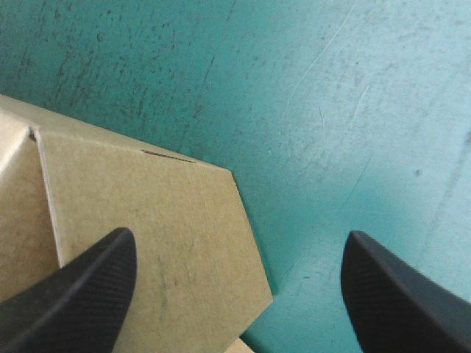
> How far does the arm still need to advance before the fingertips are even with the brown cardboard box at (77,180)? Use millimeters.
approximately 6 mm
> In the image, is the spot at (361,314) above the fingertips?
no
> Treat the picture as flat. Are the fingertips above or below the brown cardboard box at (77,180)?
below
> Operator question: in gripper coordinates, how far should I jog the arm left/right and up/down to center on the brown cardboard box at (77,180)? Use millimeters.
left by 53 mm, then up by 25 mm
